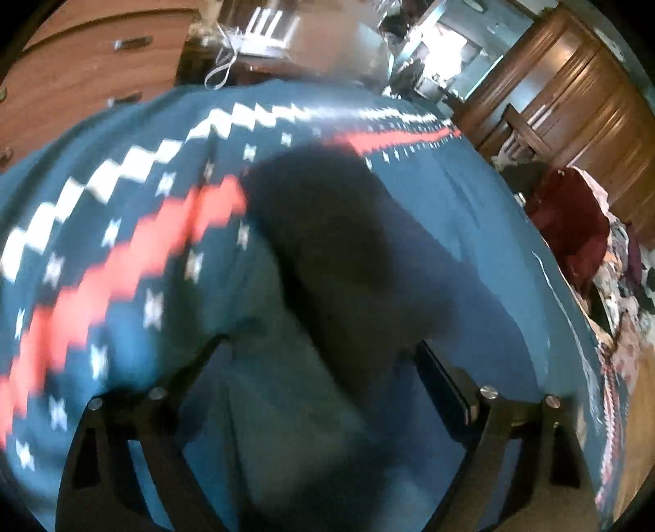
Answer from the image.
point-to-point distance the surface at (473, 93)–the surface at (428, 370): 79 inches
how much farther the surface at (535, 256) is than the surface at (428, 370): 16 inches
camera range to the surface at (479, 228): 13 inches
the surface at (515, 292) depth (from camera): 12 inches
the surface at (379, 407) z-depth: 4 inches
